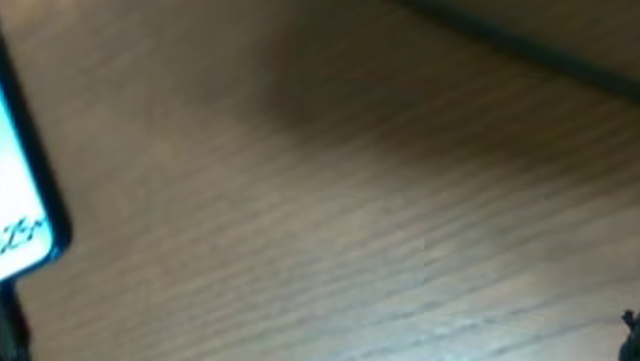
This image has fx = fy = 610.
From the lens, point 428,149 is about 19.0 centimetres away.
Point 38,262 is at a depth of 21.0 centimetres.
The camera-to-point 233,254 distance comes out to 20.3 centimetres.
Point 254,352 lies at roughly 20.2 centimetres from the camera.
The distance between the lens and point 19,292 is 22.0 centimetres.
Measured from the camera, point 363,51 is 19.5 centimetres away.
